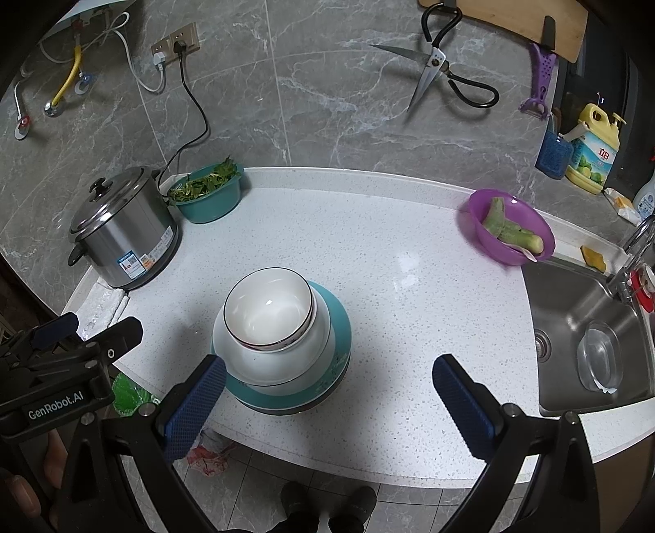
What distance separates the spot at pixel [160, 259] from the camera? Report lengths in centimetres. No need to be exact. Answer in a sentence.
The spot at pixel [160, 259] sits about 47 centimeters away.
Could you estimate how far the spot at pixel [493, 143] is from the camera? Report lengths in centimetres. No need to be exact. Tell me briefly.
Approximately 39 centimeters.
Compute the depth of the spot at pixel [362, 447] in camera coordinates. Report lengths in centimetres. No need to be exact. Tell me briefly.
28 centimeters.
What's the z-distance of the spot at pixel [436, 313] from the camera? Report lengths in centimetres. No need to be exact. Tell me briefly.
39 centimeters or so.
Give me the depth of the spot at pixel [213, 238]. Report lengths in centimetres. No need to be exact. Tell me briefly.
Depth: 55 centimeters.
